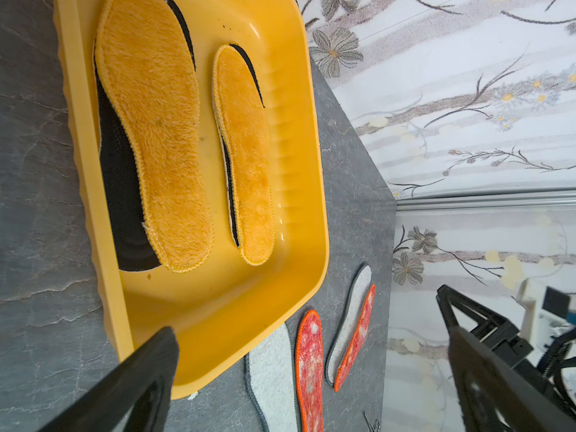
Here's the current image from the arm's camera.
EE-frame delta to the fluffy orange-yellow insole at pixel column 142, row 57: Left: 13.9 cm, up: 8.4 cm and forward: 17.2 cm.
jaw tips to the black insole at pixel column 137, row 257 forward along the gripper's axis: 10.4 cm.
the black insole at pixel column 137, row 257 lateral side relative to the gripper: Left.
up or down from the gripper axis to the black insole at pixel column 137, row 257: Down.
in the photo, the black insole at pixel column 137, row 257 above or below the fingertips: Above.
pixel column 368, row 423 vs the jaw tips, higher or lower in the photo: Lower.
